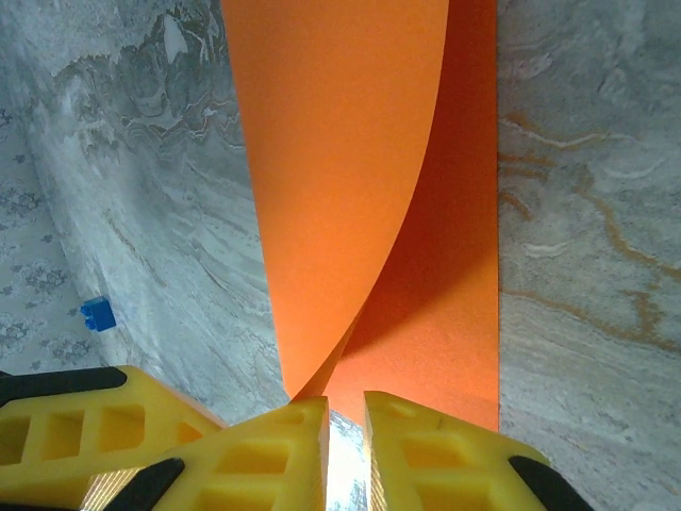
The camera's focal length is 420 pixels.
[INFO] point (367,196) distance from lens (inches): 5
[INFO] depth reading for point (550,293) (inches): 3
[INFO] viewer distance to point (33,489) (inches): 4
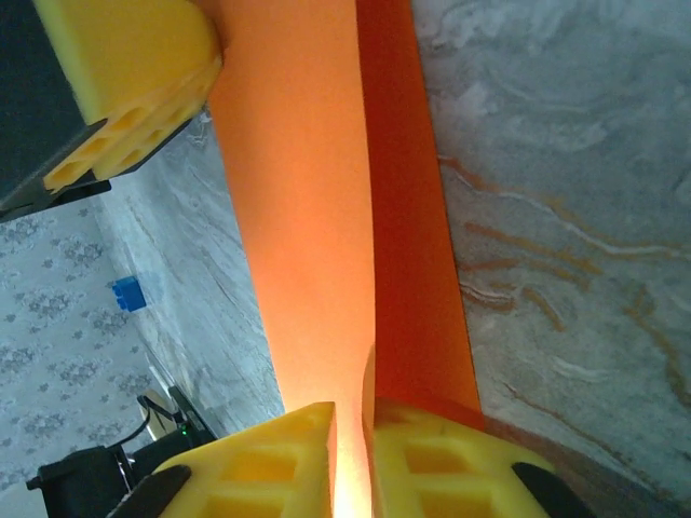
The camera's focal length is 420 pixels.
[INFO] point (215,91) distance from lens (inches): 5
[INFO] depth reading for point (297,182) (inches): 4
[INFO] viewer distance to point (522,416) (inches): 3
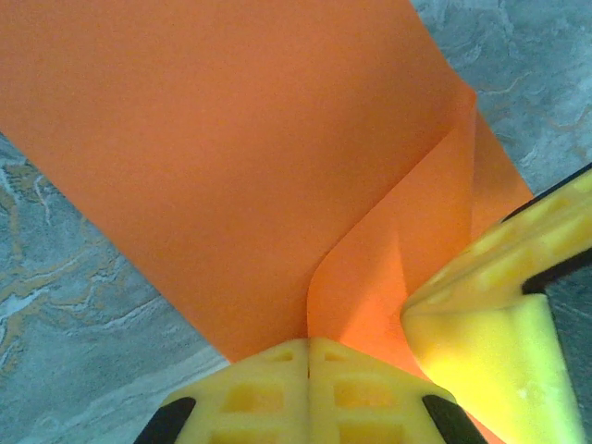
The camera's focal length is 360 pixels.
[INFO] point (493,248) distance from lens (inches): 3
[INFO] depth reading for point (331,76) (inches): 4
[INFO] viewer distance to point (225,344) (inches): 4
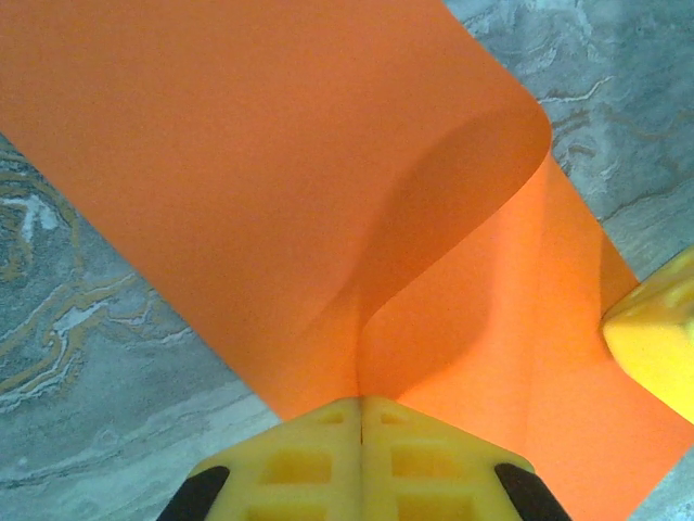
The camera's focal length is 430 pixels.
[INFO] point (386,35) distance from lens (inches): 4
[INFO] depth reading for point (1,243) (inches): 3
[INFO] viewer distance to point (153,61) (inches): 4
